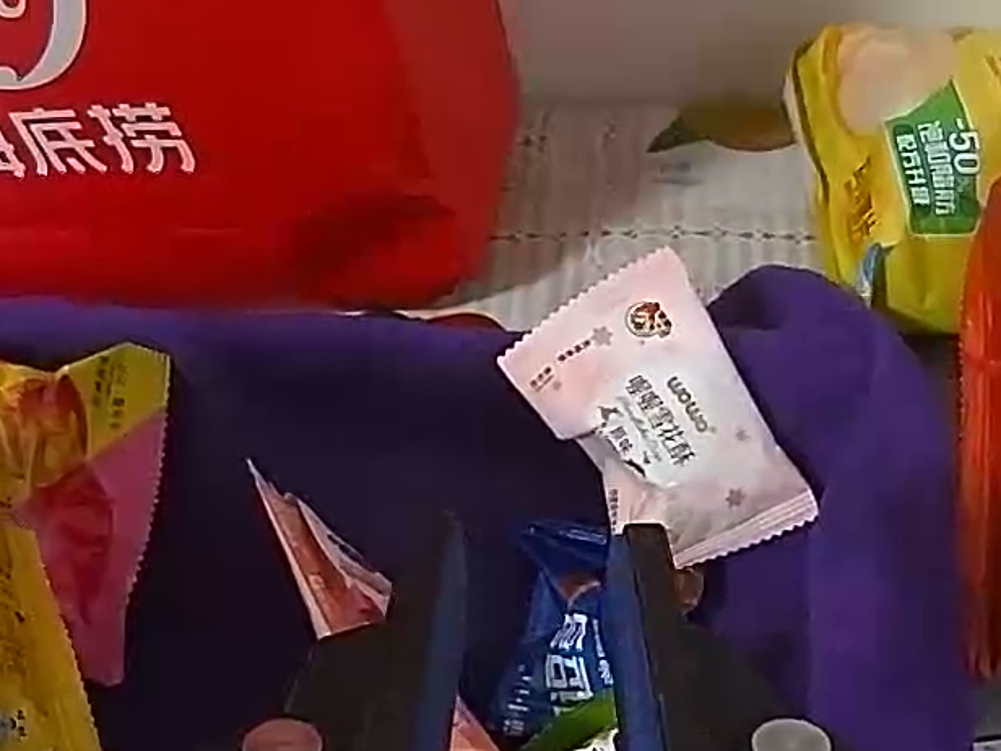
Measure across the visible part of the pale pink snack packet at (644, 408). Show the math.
Real span ≈ 7.5 cm
Opposite edges: (580, 296), (727, 553)
Span in the image = √((727 − 580)² + (553 − 296)²) = 296 px
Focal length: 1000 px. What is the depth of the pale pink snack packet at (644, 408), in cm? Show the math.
Distance = focal length × real span ÷ span in the image = 1000 × 7.5 ÷ 296 = 25.3 cm
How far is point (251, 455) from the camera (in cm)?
28.3
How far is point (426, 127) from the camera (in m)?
0.263
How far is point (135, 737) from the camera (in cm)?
23.5
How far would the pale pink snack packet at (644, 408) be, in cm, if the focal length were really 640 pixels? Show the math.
Distance = focal length × real span ÷ span in the image = 640 × 7.5 ÷ 296 = 16.2 cm
